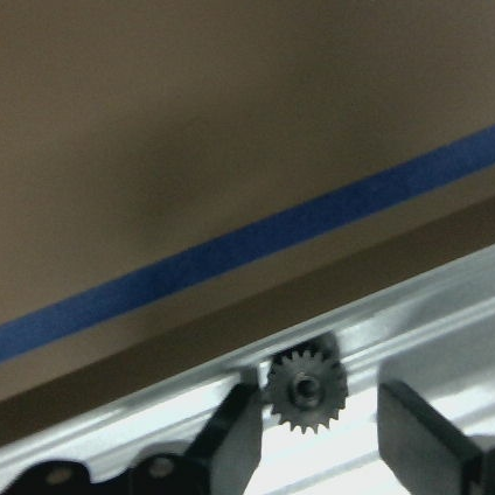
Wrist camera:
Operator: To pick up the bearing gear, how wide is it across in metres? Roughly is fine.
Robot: approx. 0.02 m
